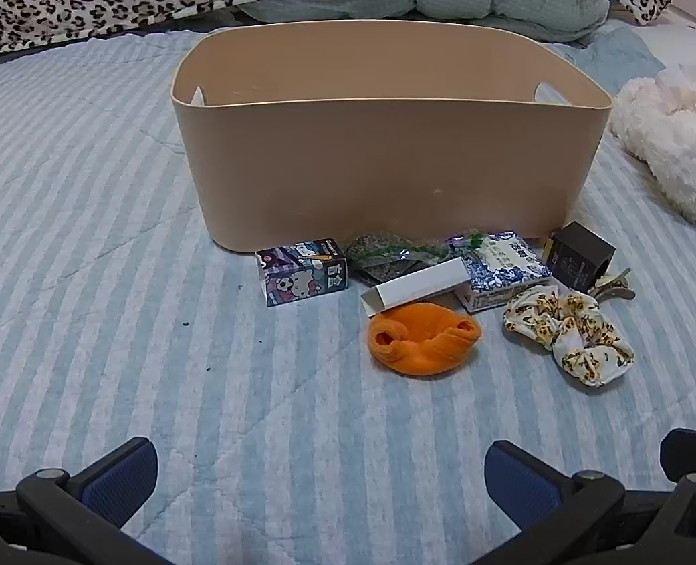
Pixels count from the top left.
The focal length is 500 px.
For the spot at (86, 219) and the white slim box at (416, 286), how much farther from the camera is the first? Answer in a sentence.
With the white slim box at (416, 286) set to zero depth, the spot at (86, 219) sits at 3.0 inches.
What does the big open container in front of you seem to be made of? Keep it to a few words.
Smooth, molded plastic
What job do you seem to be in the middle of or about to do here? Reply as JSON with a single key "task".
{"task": "tidying small items on a bed, probably by putting them into the bin"}
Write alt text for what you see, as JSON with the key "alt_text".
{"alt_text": "A beige bin on a blue and white striped bedspread, with small boxes, an orange fabric loop and a floral scrunchie lying in front of it, and dark gripper jaws at the bottom edge."}
